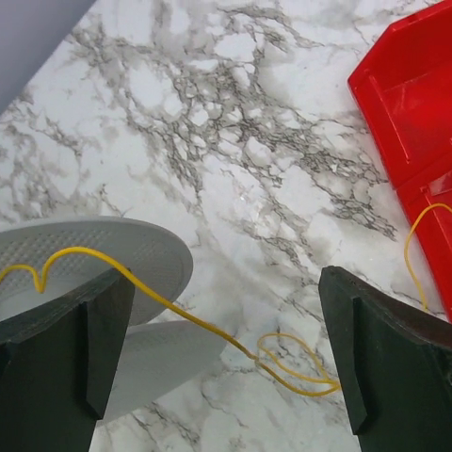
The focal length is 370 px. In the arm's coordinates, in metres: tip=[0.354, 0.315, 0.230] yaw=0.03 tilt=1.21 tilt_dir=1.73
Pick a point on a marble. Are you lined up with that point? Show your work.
Marble: at (199, 118)
Spot straight below the gripper: (306, 316)
Offset right in the picture ≈ -0.111 m
Offset up in the picture ≈ 0.231 m
Picture right, in the arm's axes = (cos(yaw), sin(yaw)) = (cos(0.03), sin(0.03)) = (1.000, 0.030)
Picture up, in the arm's axes = (-sin(yaw), cos(yaw)) = (-0.030, 1.000)
Move = offset right * picture right + offset up * picture up = -0.111 * (1.000, 0.030) + 0.231 * (-0.030, 1.000) = (-0.118, 0.228) m
Goal = tip + move = (0.354, 0.315) + (-0.118, 0.228) = (0.236, 0.543) m
Length of the move = sqrt((-0.118)^2 + 0.228^2) = 0.257 m
Lined up (within 0.02 m)? 0.257 >= 0.02, so no
